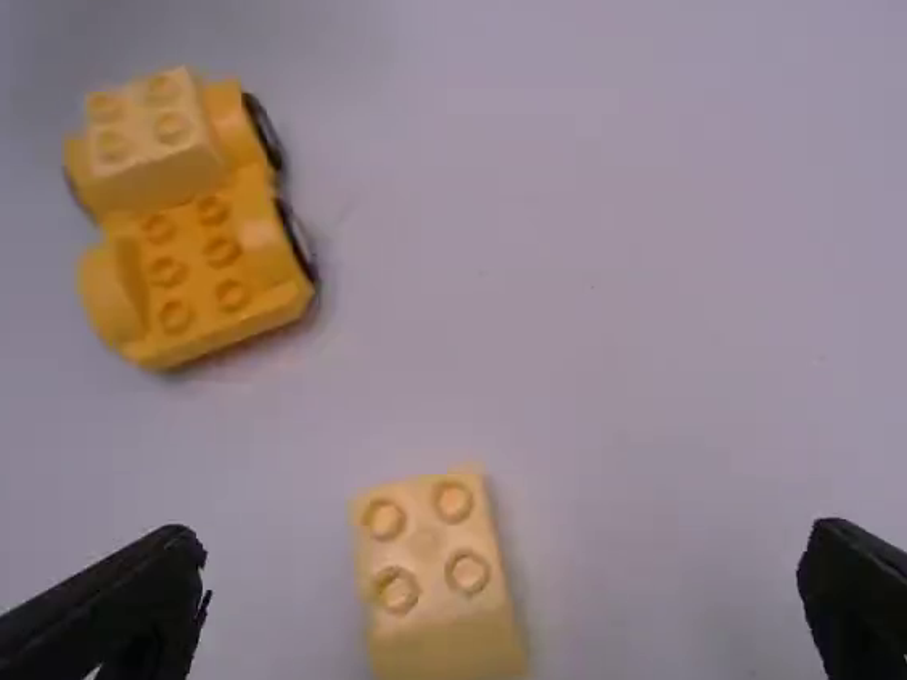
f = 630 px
Relative to the gripper's current aim, how far over and up or down is the loose brick, in millimeters?
Left by 14 mm, down by 40 mm

How far should I advance the hand so its fingertips are level with the loose brick, in millimeters?
29 mm

